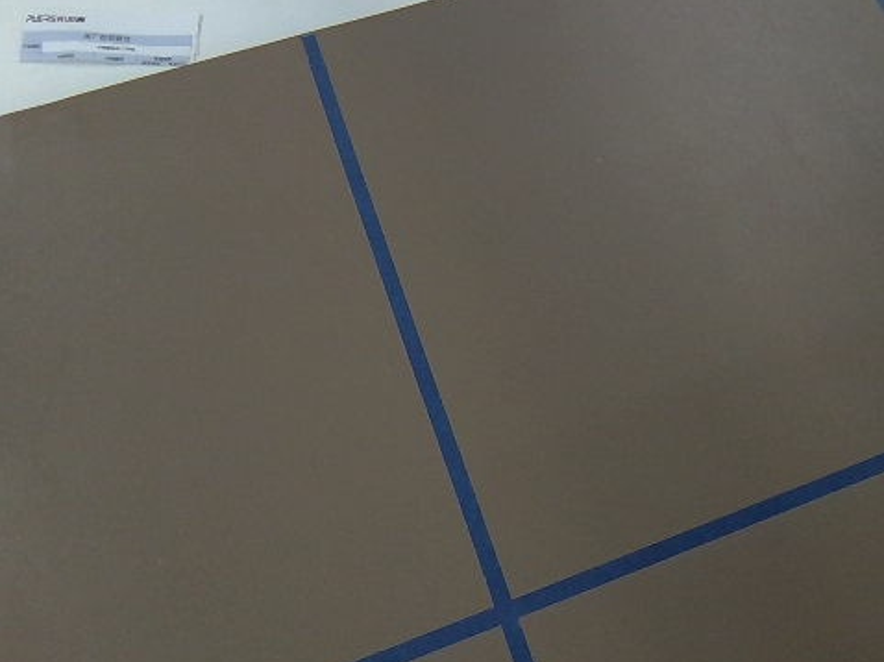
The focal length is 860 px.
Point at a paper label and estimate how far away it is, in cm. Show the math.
Location: (117, 39)
Edge pixels: (23, 37), (197, 41)
Size in the image = √((197 − 23)² + (41 − 37)²) = 174 px
Actual size ≈ 13.9 cm
Distance from the camera = focal length × actual size / size in the image = 860 × 13.9 / 174 = 68.7 cm
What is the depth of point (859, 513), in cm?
49.6
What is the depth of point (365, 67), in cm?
58.4
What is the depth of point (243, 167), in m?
0.554
